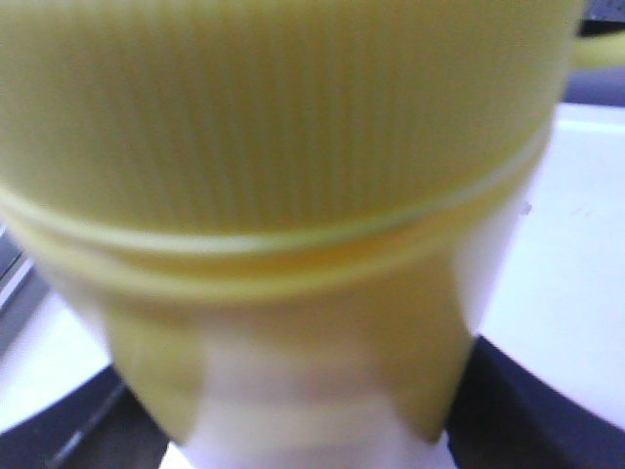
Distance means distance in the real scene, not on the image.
**Between point x=166, y=148 and point x=618, y=283, how far is it?**
9 in

**For this image, is point x=618, y=283 less than 5 in away from the camera? Write 1 for yes and 0 for no.**
0

**In terms of distance to the camera, which is greater: point x=17, y=367 or point x=465, y=323?**
point x=17, y=367

**Looking at this photo, is point x=45, y=188 farther from the camera than point x=201, y=434? Write 1 for yes and 0 for no.**
0

**How much farther away does point x=437, y=443 sit than point x=166, y=148?**
1 in

